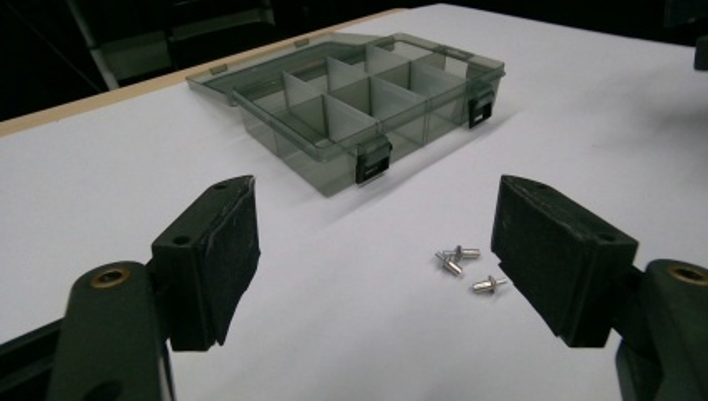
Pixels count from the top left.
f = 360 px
[request] Report the depth value at point [111, 199].
[reply] 10.3 inches.
[request] Find the depth of point [652, 164].
[reply] 10.3 inches.
[request] Depth estimate for point [192, 15], please.
[reply] 61.5 inches.
[request] In terms of distance to the camera, which is greater: point [284, 274] or point [217, 375]?
[reply] Point [284, 274].
[request] Verify: point [50, 209] has smaller depth from the camera than point [29, 137]. (yes/no)
[reply] Yes.
[request] Distance from point [652, 164] to point [217, 375]?
[reply] 12.4 inches.
